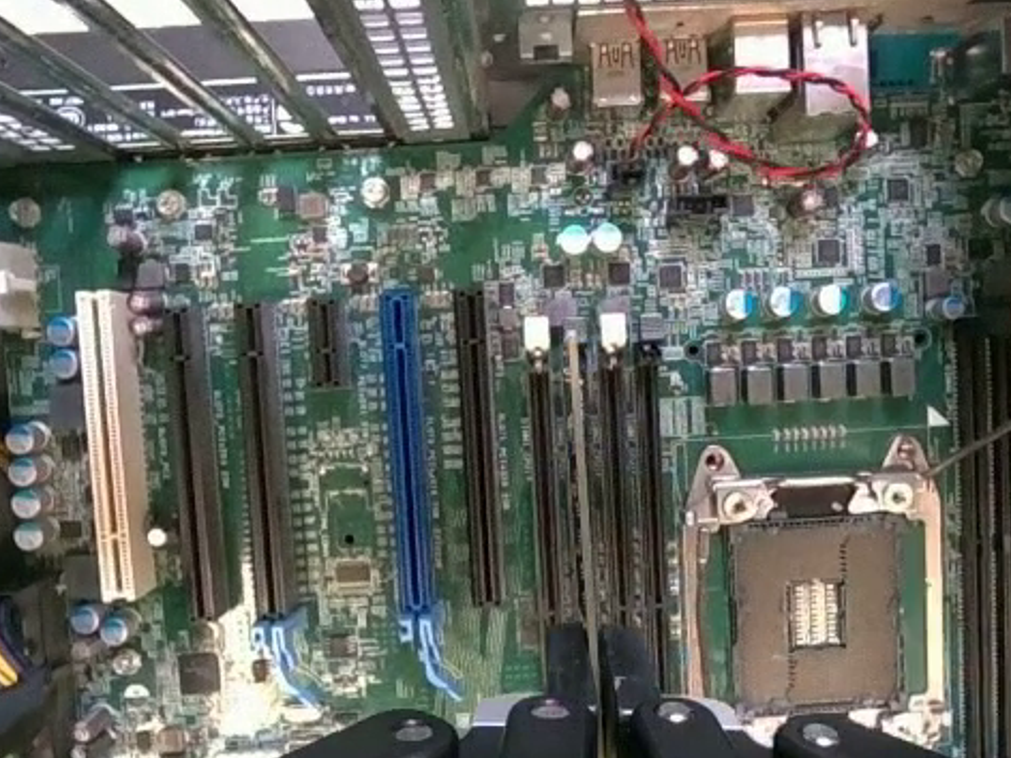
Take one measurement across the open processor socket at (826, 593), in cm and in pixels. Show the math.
Actual size: about 7.7 cm
Edges: (683, 598), (942, 589)
Size in the image = sqrt((942 - 683)^2 + (598 - 589)^2) = 259 px
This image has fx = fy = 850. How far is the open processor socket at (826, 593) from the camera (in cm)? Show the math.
Depth = focal length * actual size / size in the image = 850 * 7.7 / 259 = 25.3 cm
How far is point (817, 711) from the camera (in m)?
0.249
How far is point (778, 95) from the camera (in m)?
0.217
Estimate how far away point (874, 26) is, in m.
0.218
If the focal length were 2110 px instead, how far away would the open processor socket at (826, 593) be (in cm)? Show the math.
Depth = focal length * actual size / size in the image = 2110 * 7.7 / 259 = 62.7 cm
